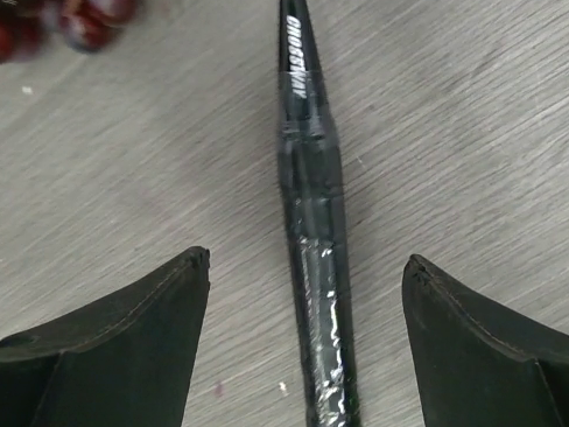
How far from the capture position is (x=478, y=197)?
0.200 meters

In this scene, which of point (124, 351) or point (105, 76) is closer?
point (124, 351)

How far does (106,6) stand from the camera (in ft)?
0.584

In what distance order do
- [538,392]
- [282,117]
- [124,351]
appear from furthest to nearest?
[282,117], [124,351], [538,392]

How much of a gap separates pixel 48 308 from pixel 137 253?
0.062m

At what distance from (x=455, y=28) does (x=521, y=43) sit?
0.028 meters

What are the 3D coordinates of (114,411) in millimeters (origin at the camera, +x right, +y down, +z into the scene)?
(-30, 35, 82)

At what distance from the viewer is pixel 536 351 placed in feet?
0.222

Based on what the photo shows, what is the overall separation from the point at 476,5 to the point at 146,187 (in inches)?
6.64

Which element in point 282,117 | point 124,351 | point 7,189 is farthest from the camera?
point 7,189

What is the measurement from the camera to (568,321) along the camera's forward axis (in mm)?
208

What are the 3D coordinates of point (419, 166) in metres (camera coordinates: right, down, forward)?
(0.060, -0.021, 0.201)

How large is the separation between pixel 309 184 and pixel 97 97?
0.371 feet

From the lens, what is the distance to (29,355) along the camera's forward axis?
63 mm

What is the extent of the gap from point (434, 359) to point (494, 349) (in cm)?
3.9

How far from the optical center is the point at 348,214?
0.212 meters

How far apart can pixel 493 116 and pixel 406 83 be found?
0.040 metres

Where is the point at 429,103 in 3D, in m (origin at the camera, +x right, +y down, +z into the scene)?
(0.063, -0.048, 0.194)

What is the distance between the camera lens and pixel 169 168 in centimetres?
22.0

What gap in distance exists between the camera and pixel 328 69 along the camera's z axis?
19.7cm

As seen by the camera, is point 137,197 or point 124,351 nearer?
point 124,351

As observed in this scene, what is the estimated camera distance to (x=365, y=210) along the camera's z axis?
210 millimetres

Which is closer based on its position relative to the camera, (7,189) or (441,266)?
(441,266)
